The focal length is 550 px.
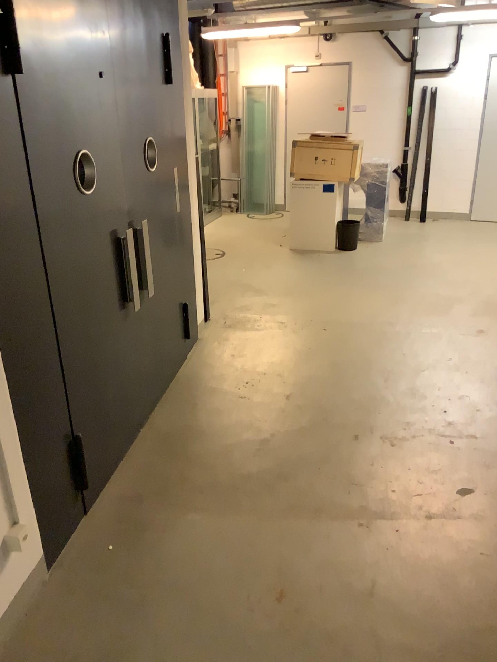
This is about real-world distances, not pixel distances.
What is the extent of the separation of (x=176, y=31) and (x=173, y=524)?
316 cm

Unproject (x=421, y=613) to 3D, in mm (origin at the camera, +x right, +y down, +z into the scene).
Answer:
(665, 1102, 2094)

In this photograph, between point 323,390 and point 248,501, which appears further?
point 323,390

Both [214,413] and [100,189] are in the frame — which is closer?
[100,189]

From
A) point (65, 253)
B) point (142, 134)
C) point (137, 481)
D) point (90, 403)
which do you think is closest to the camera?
point (65, 253)

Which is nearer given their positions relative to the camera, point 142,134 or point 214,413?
point 142,134

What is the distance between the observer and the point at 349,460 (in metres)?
3.00

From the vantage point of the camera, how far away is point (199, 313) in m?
4.46

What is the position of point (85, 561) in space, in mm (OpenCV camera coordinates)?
(-698, 1024, 2369)

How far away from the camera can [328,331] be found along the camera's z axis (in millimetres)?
4684

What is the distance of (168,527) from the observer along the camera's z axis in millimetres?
2549

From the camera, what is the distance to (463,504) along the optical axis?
2646 millimetres

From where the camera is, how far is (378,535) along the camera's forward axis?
248cm

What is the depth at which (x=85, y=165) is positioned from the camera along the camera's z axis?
2.42 m

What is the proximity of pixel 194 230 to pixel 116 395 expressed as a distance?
1.73 metres

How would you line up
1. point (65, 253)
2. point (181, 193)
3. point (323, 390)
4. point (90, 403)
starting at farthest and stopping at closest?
point (181, 193) → point (323, 390) → point (90, 403) → point (65, 253)

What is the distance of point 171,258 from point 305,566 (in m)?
2.30

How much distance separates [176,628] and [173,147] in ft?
9.68

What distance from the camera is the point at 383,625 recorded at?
6.71ft

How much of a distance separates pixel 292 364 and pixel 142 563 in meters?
2.05

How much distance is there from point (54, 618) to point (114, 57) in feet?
8.23

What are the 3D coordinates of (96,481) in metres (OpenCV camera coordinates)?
(-0.75, 0.78, 2.73)

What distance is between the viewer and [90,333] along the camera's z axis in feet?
8.59
